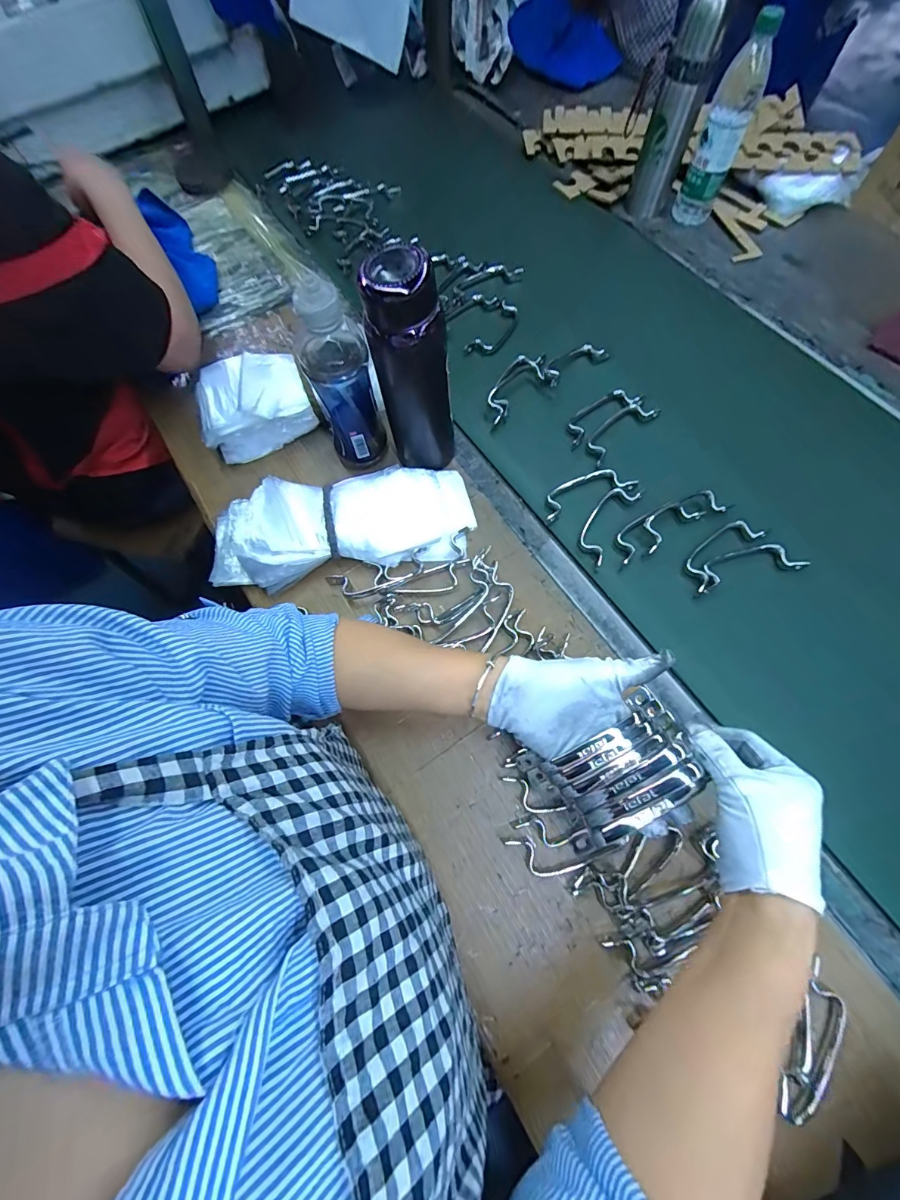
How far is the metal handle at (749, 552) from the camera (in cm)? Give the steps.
Edges: (696, 588), (809, 562)
Real size ≈ 13.4 cm
Size in pixels = sqrt((809 - 696)^2 + (588 - 562)^2) = 116 px
Focal length ≈ 430 px
Depth = focal length * real size / size in pixels = 430 * 13.4 / 116 = 49.7 cm
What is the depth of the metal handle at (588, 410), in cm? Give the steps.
Edges: (570, 442), (641, 396)
Real size ≈ 11.5 cm
Size in pixels = sqrt((641 - 570)^2 + (442 - 396)^2) = 85 px
Depth = focal length * real size / size in pixels = 430 * 11.5 / 85 = 58.2 cm
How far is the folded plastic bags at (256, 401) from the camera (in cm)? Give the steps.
Edges: (201, 434), (306, 391)
Real size ≈ 15.1 cm
Size in pixels = sqrt((306 - 201)^2 + (434 - 391)^2) = 113 px
Depth = focal length * real size / size in pixels = 430 * 15.1 / 113 = 57.5 cm
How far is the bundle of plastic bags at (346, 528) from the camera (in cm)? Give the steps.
Edges: (216, 541), (477, 521)
Real size ≈ 31.5 cm
Size in pixels = sqrt((477 - 216)^2 + (541 - 521)^2) = 262 px
Depth = focal length * real size / size in pixels = 430 * 31.5 / 262 = 51.7 cm
